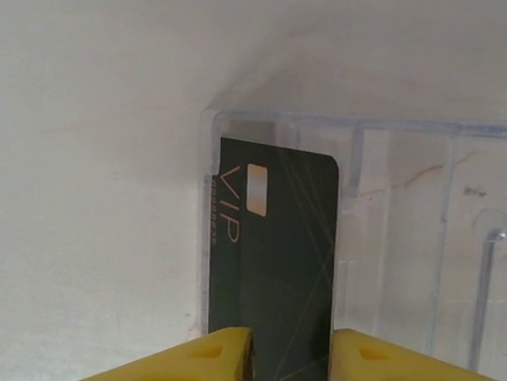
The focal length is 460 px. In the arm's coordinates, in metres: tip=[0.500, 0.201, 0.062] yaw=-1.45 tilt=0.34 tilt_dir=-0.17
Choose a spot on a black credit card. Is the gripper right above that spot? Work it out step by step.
Black credit card: at (278, 255)
Going straight down, the gripper lands at: (290, 341)
Offset right in the image ≈ -0.002 m
Offset up in the image ≈ 0.016 m
Image right, in the arm's axes = (cos(yaw), sin(yaw)) = (cos(-1.45), sin(-1.45)) = (0.121, -0.993)
Image up, in the arm's axes = (-sin(yaw), cos(yaw)) = (0.993, 0.121)
Move = offset right × image right + offset up × image up = -0.002 × (0.121, -0.993) + 0.016 × (0.993, 0.121) = (0.016, 0.004) m
New position = tip + move = (0.500, 0.201) + (0.016, 0.004) = (0.516, 0.205) m
Length of the move = √(0.016² + 0.004²) = 0.016 m
Lined up (within 0.02 m)? 0.016 < 0.02, so yes
